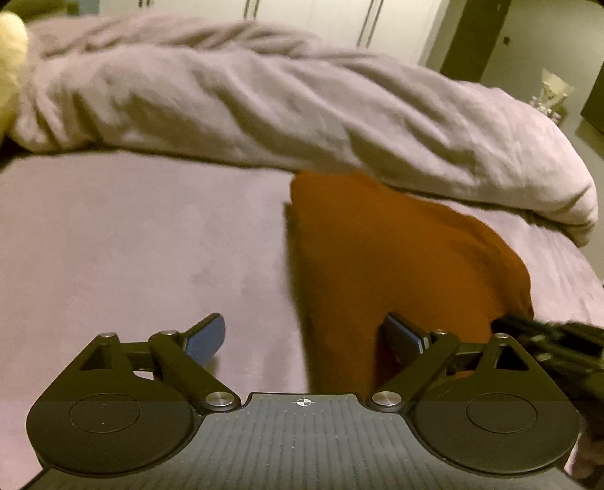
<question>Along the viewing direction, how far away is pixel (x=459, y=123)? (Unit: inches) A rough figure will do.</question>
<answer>I'd say 13 in.</answer>
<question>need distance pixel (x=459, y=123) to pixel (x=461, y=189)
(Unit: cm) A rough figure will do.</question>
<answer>Around 10 cm.</answer>
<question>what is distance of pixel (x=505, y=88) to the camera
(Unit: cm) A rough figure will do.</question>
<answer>Approximately 185 cm.</answer>
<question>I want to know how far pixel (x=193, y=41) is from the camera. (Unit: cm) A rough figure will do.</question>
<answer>About 35 cm.</answer>
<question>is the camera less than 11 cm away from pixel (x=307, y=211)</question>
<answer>No.</answer>
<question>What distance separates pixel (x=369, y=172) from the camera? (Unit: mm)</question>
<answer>Around 335 mm.</answer>
